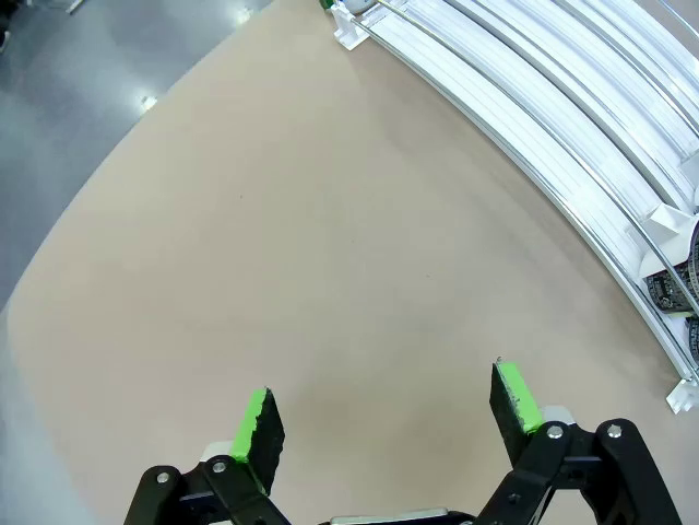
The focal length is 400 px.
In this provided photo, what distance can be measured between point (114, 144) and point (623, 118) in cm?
174.3

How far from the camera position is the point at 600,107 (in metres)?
0.222

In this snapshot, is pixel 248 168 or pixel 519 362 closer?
pixel 519 362

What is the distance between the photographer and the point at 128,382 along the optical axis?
27.9cm

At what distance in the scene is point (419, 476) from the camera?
228 millimetres

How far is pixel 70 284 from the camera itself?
0.305 meters

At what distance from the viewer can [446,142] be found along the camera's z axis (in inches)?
9.78

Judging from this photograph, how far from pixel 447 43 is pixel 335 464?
29.9 cm

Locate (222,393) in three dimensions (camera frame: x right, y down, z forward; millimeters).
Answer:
(-90, 89, 261)

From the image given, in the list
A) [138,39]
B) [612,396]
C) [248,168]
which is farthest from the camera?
[138,39]

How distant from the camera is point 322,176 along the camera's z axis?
26.3 centimetres

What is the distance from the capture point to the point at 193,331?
0.887 ft

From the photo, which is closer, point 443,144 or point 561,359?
point 561,359

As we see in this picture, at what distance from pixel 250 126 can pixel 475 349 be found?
22.3cm

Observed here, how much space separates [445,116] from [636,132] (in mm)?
141

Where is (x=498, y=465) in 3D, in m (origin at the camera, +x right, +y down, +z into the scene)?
(0.095, 0.126, 0.218)

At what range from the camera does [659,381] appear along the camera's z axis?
0.658ft

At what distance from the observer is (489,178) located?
0.787ft

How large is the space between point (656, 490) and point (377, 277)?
0.199 m

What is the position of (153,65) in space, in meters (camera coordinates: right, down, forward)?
(-0.865, -0.894, 1.439)

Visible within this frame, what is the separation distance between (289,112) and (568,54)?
0.215 meters

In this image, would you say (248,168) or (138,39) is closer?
(248,168)

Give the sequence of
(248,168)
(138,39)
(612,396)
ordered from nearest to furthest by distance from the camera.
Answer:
(612,396) → (248,168) → (138,39)
